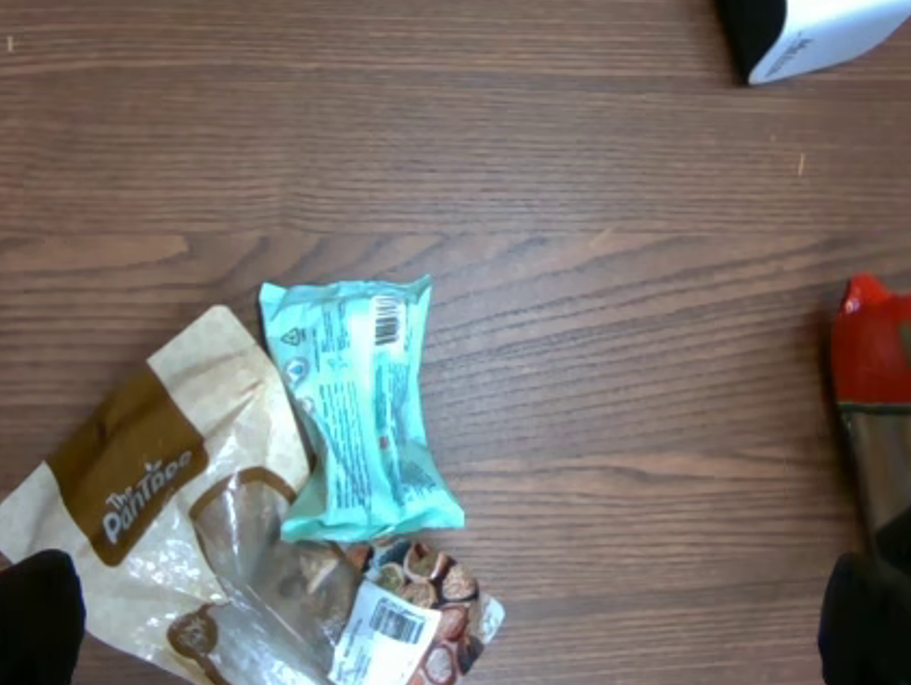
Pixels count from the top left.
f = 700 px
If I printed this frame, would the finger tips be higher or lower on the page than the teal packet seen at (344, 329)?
Lower
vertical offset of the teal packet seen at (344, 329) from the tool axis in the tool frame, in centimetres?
Down 7.0 cm
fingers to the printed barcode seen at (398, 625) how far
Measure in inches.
9.2 in
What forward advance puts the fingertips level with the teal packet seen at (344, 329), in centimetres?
23.5 cm
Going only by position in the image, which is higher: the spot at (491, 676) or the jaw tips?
The jaw tips
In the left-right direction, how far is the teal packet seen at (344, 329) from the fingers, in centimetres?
Left 4.7 cm
